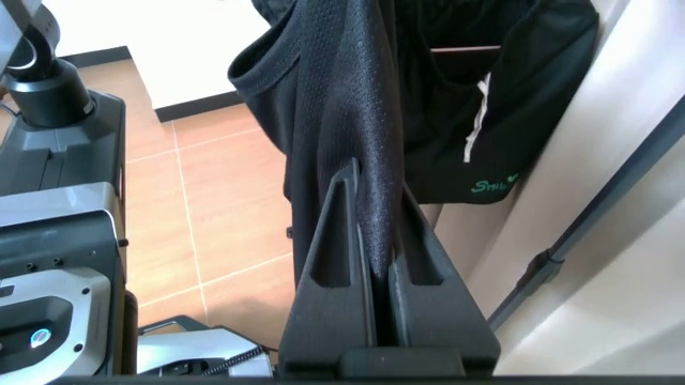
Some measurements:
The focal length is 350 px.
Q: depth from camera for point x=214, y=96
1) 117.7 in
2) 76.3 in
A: 2
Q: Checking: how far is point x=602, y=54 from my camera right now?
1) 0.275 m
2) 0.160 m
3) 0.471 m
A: 3
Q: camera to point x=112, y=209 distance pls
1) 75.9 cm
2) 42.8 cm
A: 2
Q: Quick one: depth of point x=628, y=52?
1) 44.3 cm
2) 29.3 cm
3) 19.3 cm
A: 1
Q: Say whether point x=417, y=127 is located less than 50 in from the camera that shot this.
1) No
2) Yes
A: 2
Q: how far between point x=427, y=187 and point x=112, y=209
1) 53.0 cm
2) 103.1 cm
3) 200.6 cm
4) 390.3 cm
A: 1
